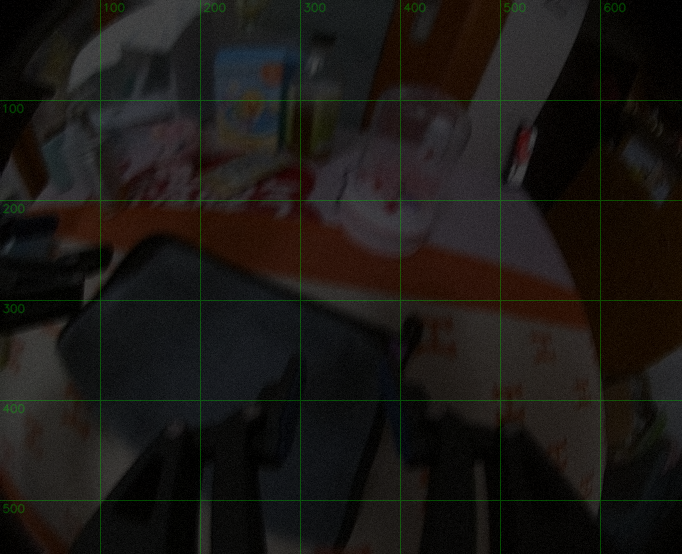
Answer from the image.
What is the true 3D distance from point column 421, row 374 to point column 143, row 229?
0.351 m.
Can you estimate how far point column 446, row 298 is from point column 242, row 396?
0.223 m.
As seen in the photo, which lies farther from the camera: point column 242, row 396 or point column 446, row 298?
Point column 446, row 298.
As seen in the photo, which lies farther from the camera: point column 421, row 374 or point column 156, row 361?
Point column 421, row 374.
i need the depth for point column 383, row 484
0.166 m.
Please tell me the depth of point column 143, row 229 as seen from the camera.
0.245 m.
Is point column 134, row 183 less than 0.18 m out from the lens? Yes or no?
No.
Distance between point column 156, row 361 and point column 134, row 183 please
0.305 m.
